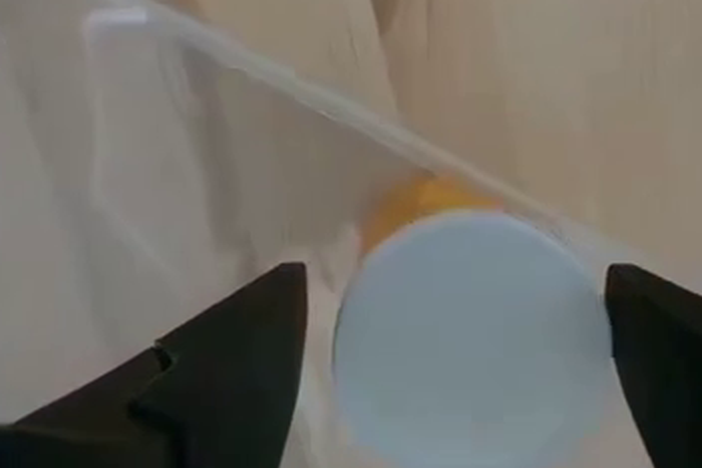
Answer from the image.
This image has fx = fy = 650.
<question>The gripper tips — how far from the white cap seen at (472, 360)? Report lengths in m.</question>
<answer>0.012 meters</answer>
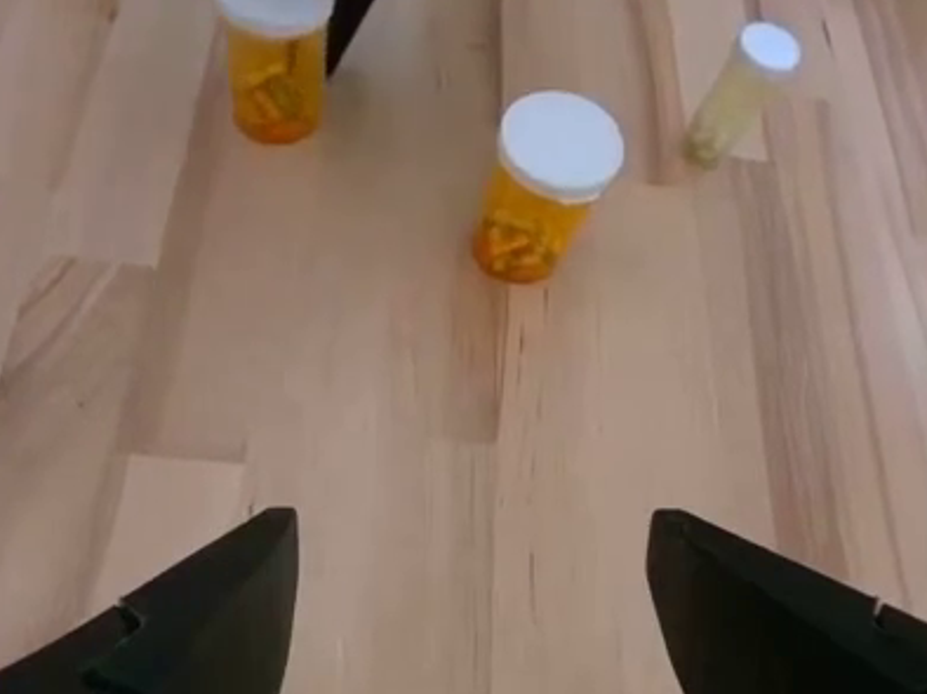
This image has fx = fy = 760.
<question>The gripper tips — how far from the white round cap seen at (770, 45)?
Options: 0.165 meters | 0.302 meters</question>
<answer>0.302 meters</answer>
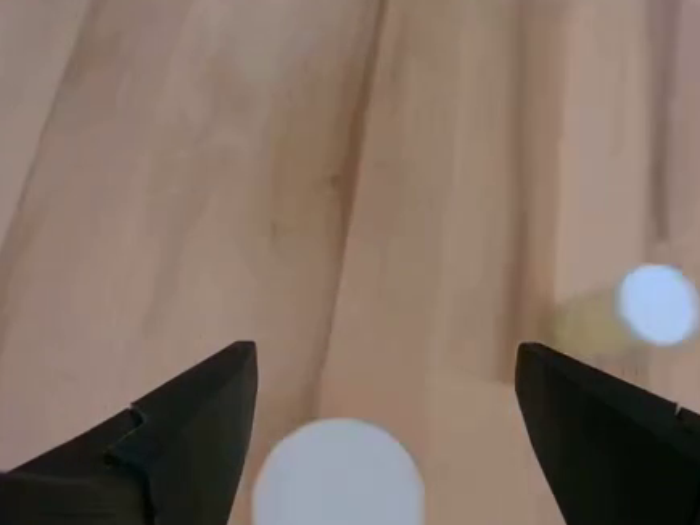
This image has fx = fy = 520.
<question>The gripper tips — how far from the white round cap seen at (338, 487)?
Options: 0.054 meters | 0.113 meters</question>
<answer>0.054 meters</answer>
